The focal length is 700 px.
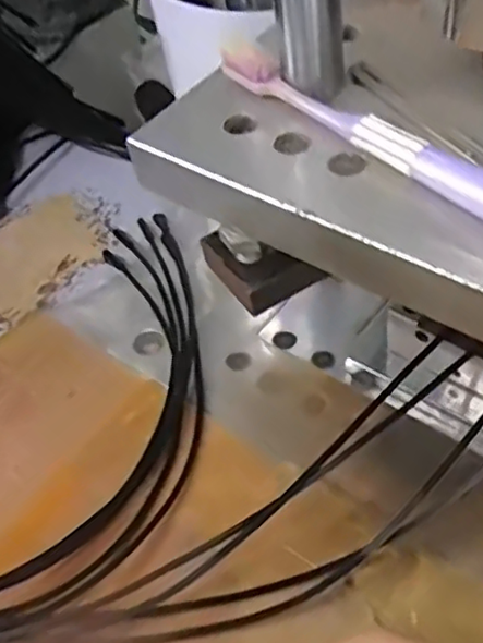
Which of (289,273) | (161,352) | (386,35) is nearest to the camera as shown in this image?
(289,273)

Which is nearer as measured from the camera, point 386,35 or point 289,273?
point 289,273

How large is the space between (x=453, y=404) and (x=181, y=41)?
0.251m

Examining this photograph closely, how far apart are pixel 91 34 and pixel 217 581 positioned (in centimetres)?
166.5

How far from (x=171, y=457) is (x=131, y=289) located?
0.145m

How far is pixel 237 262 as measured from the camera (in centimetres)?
28.7

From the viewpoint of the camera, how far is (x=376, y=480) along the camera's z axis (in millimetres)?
373

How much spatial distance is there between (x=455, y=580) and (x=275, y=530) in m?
0.096

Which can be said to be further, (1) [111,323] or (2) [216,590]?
(1) [111,323]

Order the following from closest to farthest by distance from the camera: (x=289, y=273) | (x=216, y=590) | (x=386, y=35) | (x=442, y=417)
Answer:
(x=289, y=273)
(x=386, y=35)
(x=216, y=590)
(x=442, y=417)

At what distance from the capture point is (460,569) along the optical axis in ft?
1.109

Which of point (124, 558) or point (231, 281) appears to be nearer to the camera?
point (231, 281)

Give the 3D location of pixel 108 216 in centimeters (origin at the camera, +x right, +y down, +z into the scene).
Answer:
(-11.0, -8.6, 61.3)

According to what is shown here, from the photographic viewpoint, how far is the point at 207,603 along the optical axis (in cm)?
34.1

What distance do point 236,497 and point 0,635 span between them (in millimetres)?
135

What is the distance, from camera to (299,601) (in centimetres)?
33.1

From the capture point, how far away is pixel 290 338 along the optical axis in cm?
44.9

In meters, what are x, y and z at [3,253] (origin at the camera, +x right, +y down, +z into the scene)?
(-0.191, -0.053, 0.595)

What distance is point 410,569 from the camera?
34.0 centimetres

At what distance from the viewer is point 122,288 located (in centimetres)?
50.9

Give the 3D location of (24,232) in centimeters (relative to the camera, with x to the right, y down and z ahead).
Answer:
(-18.1, -7.3, 62.0)

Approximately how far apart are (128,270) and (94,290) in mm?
29

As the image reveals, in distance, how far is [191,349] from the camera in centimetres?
45.2
